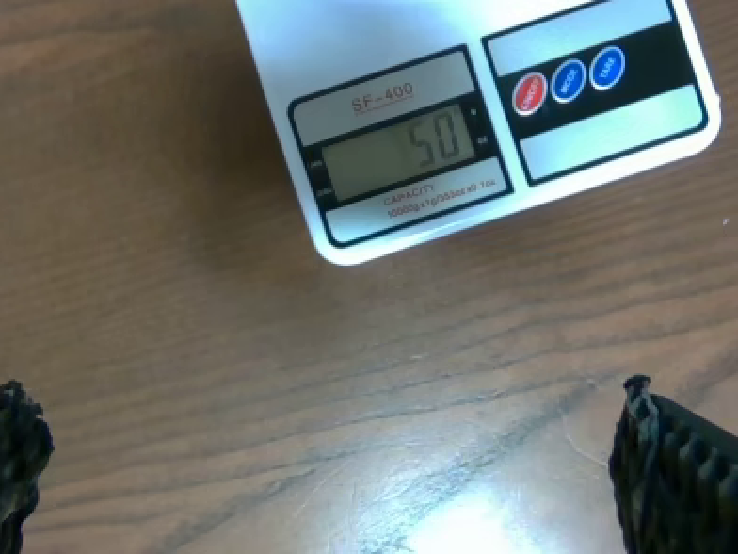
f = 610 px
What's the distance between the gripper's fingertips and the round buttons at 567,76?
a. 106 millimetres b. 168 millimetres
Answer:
b
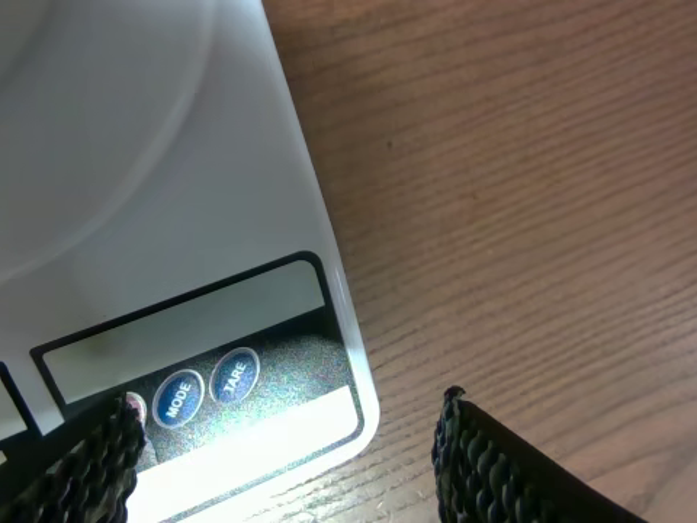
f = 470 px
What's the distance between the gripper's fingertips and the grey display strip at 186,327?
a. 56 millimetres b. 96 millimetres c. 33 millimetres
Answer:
c
